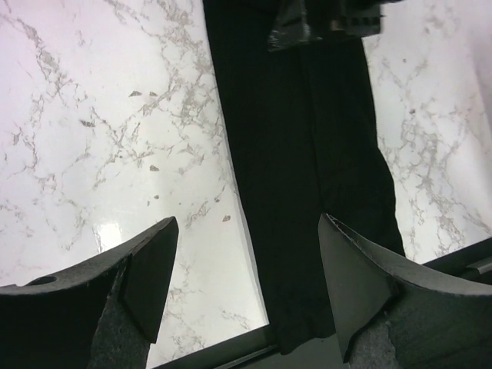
What is the current distance between the fingertips and the black cloth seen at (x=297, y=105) (mm)? Roughly is fine. ~295 millimetres
